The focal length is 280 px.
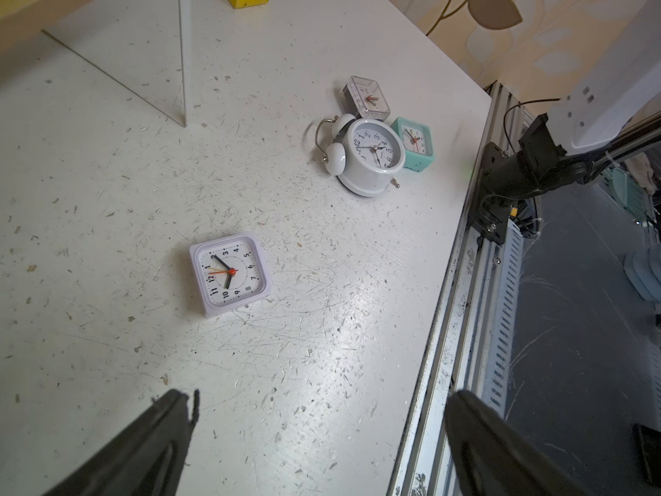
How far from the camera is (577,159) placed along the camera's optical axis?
34.8cm

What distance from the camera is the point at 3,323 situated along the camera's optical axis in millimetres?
188

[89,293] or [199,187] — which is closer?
[89,293]

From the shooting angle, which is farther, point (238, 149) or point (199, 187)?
point (238, 149)

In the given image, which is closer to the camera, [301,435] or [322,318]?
[301,435]

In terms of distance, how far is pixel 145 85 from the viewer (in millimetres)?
286

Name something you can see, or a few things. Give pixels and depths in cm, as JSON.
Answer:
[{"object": "round bell clock", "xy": [373, 157], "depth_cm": 34.7}, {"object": "table", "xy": [74, 206], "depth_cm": 22.7}, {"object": "lilac square clock", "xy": [229, 274], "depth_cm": 24.1}, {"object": "grey clock", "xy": [366, 97], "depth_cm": 38.3}, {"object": "mint clock", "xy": [415, 144], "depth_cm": 40.5}]

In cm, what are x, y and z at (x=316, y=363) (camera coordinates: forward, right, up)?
(27.4, -1.5, -10.8)

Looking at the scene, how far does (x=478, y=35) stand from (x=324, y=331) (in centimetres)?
67.9

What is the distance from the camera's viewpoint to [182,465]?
0.089m

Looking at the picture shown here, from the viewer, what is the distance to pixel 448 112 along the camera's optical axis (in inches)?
20.26

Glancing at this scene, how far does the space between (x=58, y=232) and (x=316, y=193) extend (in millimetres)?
244

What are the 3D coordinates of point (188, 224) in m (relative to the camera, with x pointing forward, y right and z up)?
(0.264, -0.139, 0.022)

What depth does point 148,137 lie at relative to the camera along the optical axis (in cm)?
27.1

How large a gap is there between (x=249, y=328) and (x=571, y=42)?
764 mm

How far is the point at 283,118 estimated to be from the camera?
351 millimetres

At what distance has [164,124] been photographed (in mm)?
283
